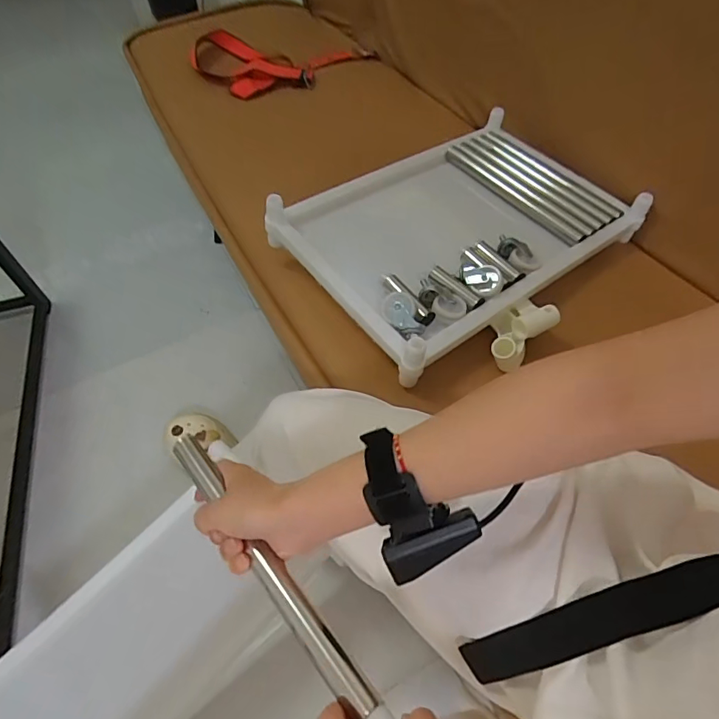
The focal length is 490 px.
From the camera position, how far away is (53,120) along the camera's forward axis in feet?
3.70

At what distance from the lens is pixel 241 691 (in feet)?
2.32

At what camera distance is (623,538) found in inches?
14.08

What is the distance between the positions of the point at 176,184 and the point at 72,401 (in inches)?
24.00

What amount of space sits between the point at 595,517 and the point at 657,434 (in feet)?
0.46

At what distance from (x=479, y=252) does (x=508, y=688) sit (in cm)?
46.6

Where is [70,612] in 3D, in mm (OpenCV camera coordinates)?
(-291, 254, 489)

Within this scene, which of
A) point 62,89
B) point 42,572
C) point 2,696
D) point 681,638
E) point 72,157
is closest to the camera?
point 681,638

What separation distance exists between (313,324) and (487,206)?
0.32 meters

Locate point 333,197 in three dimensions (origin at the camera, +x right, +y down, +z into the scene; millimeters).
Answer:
(-36, -224, 674)

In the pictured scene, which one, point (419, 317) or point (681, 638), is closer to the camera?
point (681, 638)

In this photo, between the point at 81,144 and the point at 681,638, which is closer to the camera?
the point at 681,638

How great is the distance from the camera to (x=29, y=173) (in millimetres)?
1206

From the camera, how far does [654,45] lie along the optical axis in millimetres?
539

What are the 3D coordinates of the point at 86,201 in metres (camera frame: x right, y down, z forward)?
(-0.719, -0.416, 1.281)

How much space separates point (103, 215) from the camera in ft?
4.31

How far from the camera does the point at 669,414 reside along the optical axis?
25.1 centimetres

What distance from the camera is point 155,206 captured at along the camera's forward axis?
1293 mm

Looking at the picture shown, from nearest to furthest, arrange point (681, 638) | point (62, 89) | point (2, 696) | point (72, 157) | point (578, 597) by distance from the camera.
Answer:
point (681, 638)
point (578, 597)
point (2, 696)
point (62, 89)
point (72, 157)

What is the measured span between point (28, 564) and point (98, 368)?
2.201 feet

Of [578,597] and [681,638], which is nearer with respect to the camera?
[681,638]

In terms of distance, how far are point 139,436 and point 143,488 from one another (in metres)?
0.10

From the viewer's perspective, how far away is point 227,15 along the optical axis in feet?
3.65
